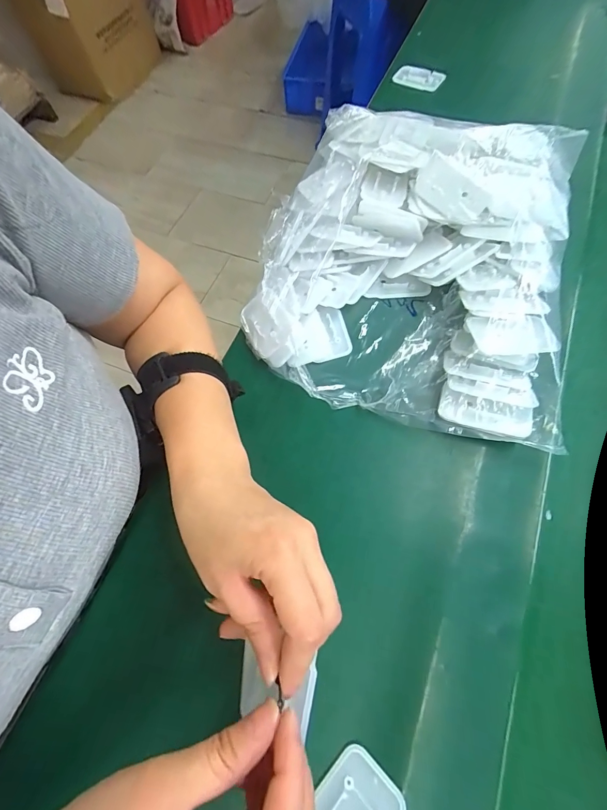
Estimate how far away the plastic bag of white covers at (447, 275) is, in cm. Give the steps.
Edges: (241, 312), (561, 345)
True size ≈ 30.0 cm
Size in pixels = √((561 - 241)² + (345 - 312)²) = 322 px
Focal length ≈ 360 px
Distance = focal length × true size / size in pixels = 360 × 30.0 / 322 = 33.5 cm
